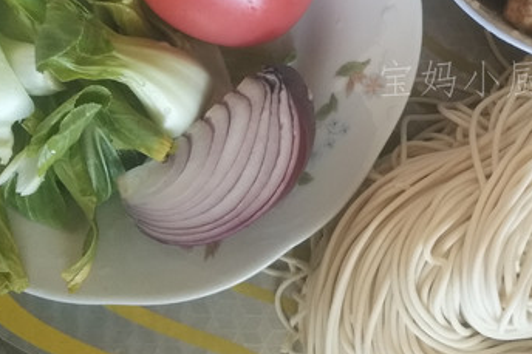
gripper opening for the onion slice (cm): 4.2
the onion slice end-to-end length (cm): 8.1
